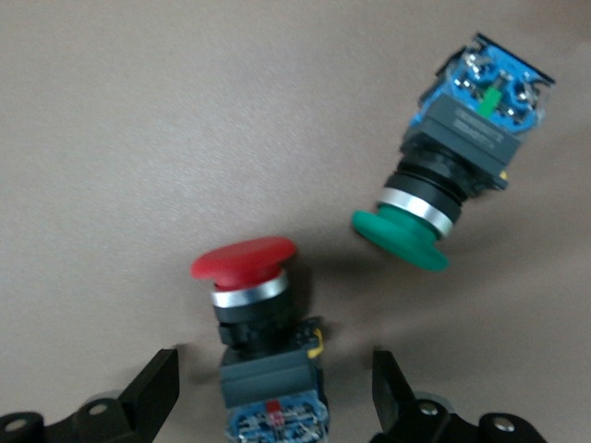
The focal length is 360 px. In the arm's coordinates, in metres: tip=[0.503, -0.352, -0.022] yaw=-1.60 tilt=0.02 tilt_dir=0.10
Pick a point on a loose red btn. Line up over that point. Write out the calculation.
Loose red btn: pixel (259, 318)
Where the gripper would land: (275, 360)
Offset right in the picture ~ -0.003 m
Offset up in the picture ~ 0.032 m
Picture right, in the arm's axes = (cos(yaw), sin(yaw)) = (cos(-1.60), sin(-1.60)) = (-0.029, -1.000)
Picture up, in the arm's axes = (-sin(yaw), cos(yaw)) = (1.000, -0.029)
Move = offset right * picture right + offset up * picture up = -0.003 * (-0.029, -1.000) + 0.032 * (1.000, -0.029) = (0.032, 0.002) m
Goal = tip + move = (0.503, -0.352) + (0.032, 0.002) = (0.535, -0.350) m
Distance to move = sqrt(0.032**2 + 0.002**2) = 0.032 m
Lined up before the move (within 0.02 m)? 0.032 >= 0.02, so no
